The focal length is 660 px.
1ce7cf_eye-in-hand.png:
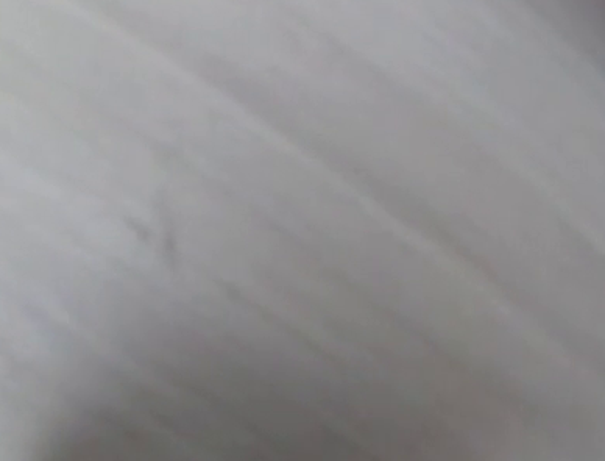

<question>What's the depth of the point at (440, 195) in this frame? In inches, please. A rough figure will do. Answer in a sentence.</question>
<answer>The picture puts the point at (440, 195) at a depth of 3in.</answer>
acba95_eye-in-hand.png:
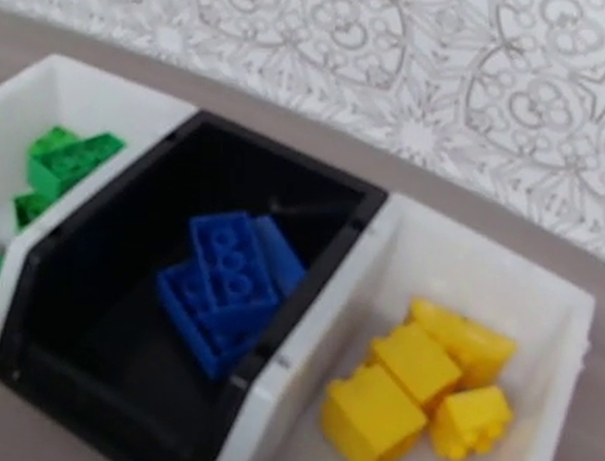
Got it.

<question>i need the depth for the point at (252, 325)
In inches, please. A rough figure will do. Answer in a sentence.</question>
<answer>In camera coordinates, the point at (252, 325) has a depth of 13in.</answer>
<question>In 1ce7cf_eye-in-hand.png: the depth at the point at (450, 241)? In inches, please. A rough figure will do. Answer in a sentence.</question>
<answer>The estimated depth of the point at (450, 241) from the camera is 3in.</answer>
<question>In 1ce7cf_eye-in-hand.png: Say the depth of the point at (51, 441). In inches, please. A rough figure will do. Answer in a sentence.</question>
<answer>In camera coordinates, the point at (51, 441) has a depth of 3in.</answer>
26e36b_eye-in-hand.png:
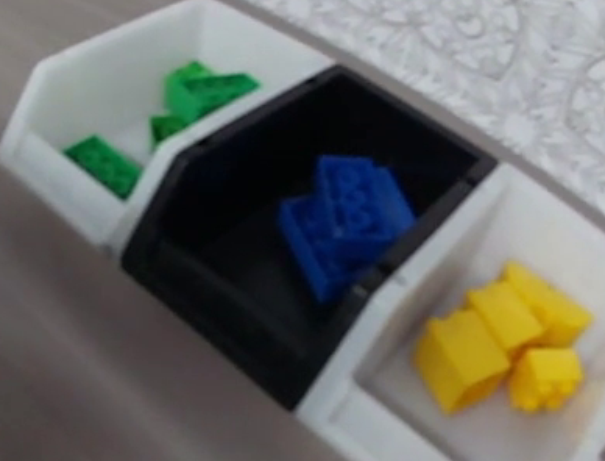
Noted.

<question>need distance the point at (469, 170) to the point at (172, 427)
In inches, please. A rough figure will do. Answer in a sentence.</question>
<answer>A straight line from the point at (469, 170) to the point at (172, 427) would be 8in long.</answer>
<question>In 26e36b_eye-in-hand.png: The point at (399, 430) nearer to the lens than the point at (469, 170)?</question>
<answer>Yes</answer>
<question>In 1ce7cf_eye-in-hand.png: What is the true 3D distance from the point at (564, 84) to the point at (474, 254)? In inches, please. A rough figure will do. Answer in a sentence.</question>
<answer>The real-world distance between the point at (564, 84) and the point at (474, 254) is approximately 1in.</answer>
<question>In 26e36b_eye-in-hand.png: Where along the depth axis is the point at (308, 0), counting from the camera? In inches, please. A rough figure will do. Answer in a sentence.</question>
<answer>The point at (308, 0) sits 24in from the camera.</answer>
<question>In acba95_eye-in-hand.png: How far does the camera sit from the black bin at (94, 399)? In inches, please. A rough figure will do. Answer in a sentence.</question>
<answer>The estimated depth of the black bin at (94, 399) from the camera is 10in.</answer>
